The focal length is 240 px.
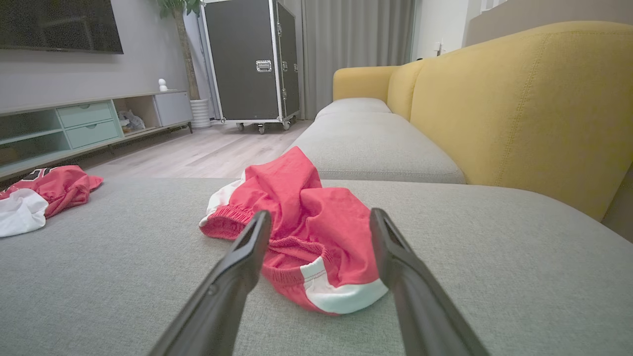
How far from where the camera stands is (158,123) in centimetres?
249.2

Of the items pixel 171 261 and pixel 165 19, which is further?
pixel 165 19

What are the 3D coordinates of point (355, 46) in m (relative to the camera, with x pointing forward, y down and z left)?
(3.263, -2.048, -0.521)

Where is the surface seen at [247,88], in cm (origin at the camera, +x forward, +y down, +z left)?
(259.0, -116.9, 73.9)

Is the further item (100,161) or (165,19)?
(165,19)

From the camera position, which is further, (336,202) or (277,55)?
(277,55)

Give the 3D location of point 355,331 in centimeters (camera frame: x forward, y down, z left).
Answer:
(19.9, 11.0, -3.2)

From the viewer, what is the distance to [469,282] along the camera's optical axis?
0.778 feet

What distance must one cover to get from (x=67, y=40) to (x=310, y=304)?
288.1 cm

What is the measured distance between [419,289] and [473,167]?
2.373ft

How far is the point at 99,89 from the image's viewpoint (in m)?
2.162

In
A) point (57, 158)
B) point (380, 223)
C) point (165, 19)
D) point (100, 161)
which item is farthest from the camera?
point (165, 19)

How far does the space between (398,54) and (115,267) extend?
3.818 meters

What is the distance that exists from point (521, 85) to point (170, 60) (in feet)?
11.988

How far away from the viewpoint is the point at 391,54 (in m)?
3.251

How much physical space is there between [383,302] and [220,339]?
0.614 feet

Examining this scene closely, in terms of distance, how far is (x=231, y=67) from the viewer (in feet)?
8.260

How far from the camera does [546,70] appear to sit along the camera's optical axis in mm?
474

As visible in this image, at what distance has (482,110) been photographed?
2.081 ft

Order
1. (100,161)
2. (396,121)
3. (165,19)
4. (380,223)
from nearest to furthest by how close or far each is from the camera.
(380,223) < (396,121) < (100,161) < (165,19)

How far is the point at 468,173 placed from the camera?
26.81 inches

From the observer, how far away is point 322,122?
1.238 metres

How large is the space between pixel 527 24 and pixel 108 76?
3.147m
